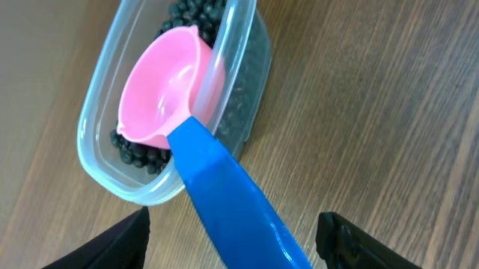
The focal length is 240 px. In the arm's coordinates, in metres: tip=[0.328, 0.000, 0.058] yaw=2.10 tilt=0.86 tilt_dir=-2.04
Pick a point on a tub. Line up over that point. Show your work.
Tub: pixel (93, 161)
Going straight down, the gripper lands at: (236, 223)
Gap right in the image ≈ -0.114 m
Gap up in the image ≈ 0.032 m
Image right, in the arm's axes = (cos(yaw), sin(yaw)) = (cos(2.10), sin(2.10)) = (-0.505, 0.863)
Image up, in the arm's axes = (-sin(yaw), cos(yaw)) = (-0.863, -0.505)
Move = gap right · image right + gap up · image up = -0.114 · (-0.505, 0.863) + 0.032 · (-0.863, -0.505) = (0.030, -0.115) m
Goal = tip + move = (0.328, 0.000) + (0.030, -0.115) = (0.358, -0.115) m
Length of the move = √(0.030² + (-0.115)²) = 0.119 m
Lined up before the move (within 0.02 m)? 0.119 ≥ 0.02, so no
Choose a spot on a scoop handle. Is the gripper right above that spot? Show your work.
Scoop handle: pixel (224, 186)
Going straight down, the gripper lands at: (236, 223)
Gap right in the image ≈ 0.003 m
Gap up in the image ≈ 0.013 m
Image right, in the arm's axes = (cos(yaw), sin(yaw)) = (cos(2.10), sin(2.10)) = (-0.505, 0.863)
Image up, in the arm's axes = (-sin(yaw), cos(yaw)) = (-0.863, -0.505)
Move = gap right · image right + gap up · image up = 0.003 · (-0.505, 0.863) + 0.013 · (-0.863, -0.505) = (-0.013, -0.004) m
Goal = tip + move = (0.328, 0.000) + (-0.013, -0.004) = (0.315, -0.004) m
Length of the move = √((-0.013)² + (-0.004)²) = 0.014 m
Lined up (within 0.02 m)? 0.014 < 0.02, so yes
